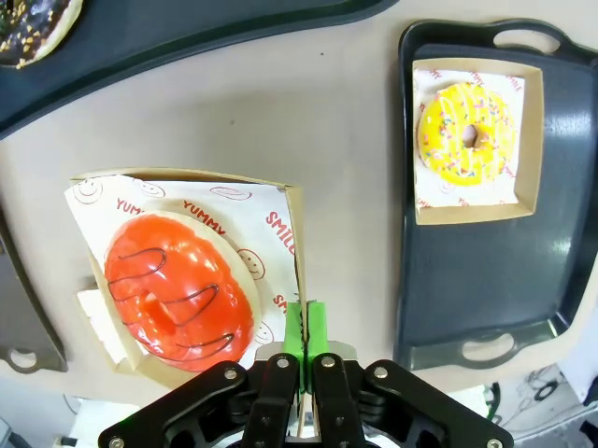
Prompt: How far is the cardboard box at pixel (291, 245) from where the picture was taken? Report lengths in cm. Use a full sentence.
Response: The camera sees the cardboard box at pixel (291, 245) at a depth of 13.8 centimeters.

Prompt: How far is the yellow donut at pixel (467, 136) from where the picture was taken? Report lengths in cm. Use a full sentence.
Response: The camera sees the yellow donut at pixel (467, 136) at a depth of 26.0 centimeters.

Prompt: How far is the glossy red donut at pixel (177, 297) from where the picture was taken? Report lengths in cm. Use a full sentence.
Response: The camera sees the glossy red donut at pixel (177, 297) at a depth of 13.6 centimeters.

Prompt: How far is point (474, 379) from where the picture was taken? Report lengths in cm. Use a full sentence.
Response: The camera sees point (474, 379) at a depth of 45.3 centimeters.

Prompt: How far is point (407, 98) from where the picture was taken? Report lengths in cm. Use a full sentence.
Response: The camera sees point (407, 98) at a depth of 25.2 centimeters.

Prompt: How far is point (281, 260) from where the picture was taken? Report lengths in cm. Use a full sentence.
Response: The camera sees point (281, 260) at a depth of 14.2 centimeters.

